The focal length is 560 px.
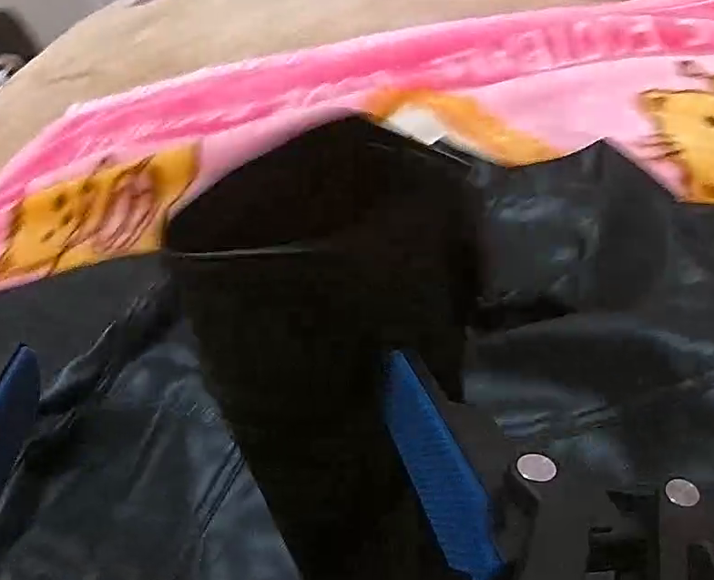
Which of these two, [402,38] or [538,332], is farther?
[402,38]

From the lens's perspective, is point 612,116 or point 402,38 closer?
point 612,116

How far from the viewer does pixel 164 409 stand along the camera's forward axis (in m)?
0.289

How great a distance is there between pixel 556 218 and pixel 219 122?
0.360 meters

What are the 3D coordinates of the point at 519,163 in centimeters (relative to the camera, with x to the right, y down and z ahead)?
(12.3, -8.8, 39.5)

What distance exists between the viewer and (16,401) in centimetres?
8.9

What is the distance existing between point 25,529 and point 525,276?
0.980 feet

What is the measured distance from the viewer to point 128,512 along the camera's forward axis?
0.249m

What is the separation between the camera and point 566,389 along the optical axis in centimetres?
22.7

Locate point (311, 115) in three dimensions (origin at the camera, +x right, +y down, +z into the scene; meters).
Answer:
(-0.038, -0.160, 0.497)

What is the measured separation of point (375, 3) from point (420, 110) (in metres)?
0.420

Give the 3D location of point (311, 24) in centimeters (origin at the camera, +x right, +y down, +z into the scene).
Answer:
(-5.4, -39.6, 77.3)

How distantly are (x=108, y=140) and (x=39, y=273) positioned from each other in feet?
0.729

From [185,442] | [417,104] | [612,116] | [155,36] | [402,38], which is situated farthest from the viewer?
[155,36]

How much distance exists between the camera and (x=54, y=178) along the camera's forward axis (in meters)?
0.520

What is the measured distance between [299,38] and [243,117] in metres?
0.274

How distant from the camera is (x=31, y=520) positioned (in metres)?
0.247

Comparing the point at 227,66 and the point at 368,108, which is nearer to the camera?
the point at 368,108

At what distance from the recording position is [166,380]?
0.301 m

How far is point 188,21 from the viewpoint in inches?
38.80

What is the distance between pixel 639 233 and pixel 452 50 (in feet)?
1.076

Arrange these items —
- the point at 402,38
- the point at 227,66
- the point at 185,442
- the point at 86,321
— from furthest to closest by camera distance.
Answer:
the point at 227,66 → the point at 402,38 → the point at 86,321 → the point at 185,442

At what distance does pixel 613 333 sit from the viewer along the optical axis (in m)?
0.228
